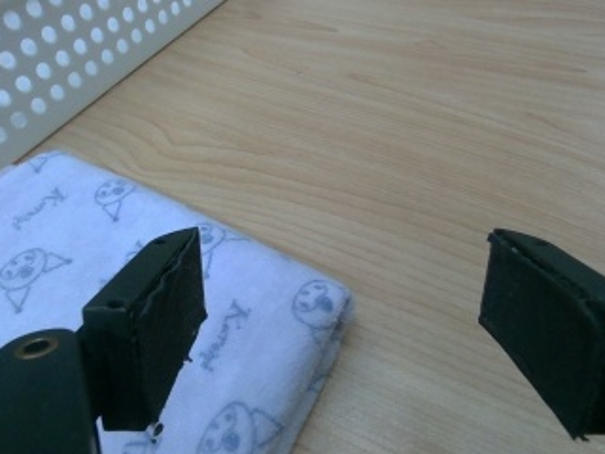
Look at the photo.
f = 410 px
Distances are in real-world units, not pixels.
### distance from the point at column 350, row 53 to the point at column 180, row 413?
26.1 cm

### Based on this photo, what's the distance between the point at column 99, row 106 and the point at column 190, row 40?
9.6 cm

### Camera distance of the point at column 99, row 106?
28.9 cm

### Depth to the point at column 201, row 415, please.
13.3 cm

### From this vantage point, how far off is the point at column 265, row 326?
14.6 cm

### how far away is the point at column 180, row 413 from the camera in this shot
13.5 cm

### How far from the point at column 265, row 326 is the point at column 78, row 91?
22.7 cm

